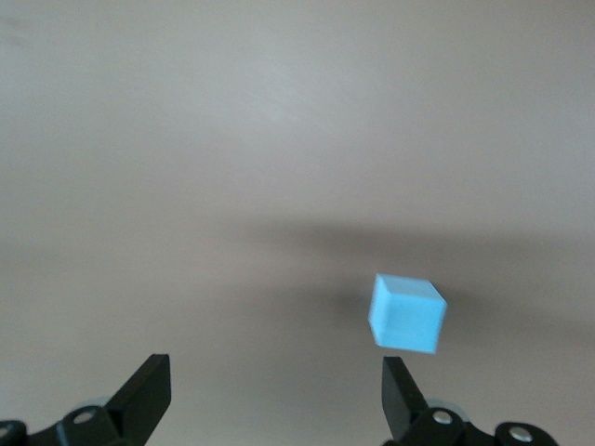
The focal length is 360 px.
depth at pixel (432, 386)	457 mm
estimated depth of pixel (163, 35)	375 mm
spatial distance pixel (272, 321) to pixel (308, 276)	75 mm
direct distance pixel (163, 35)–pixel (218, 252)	241 mm
